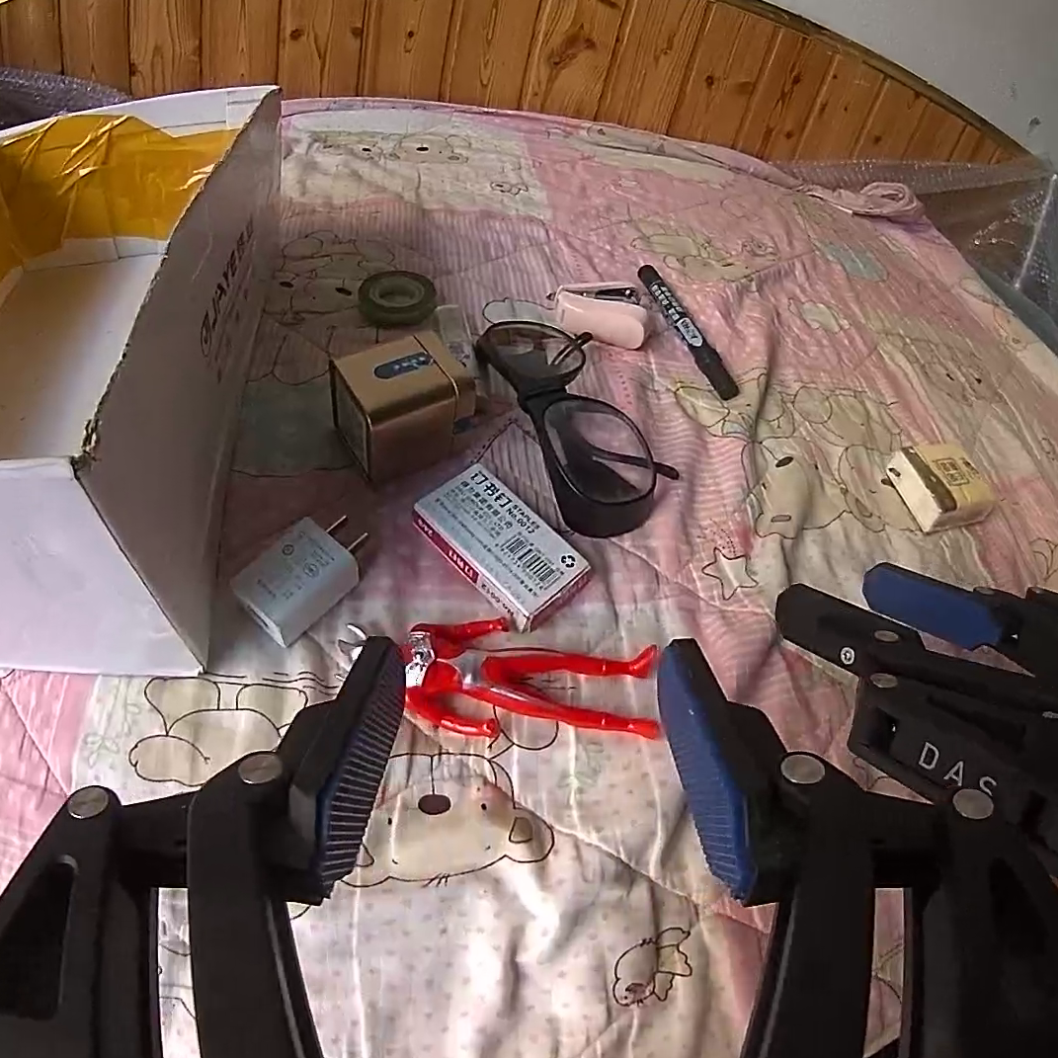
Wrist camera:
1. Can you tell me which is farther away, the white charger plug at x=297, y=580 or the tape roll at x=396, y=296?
The tape roll
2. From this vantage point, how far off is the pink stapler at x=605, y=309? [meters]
0.355 m
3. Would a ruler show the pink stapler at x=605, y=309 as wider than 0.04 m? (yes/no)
Yes
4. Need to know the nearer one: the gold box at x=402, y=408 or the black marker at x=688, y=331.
The gold box
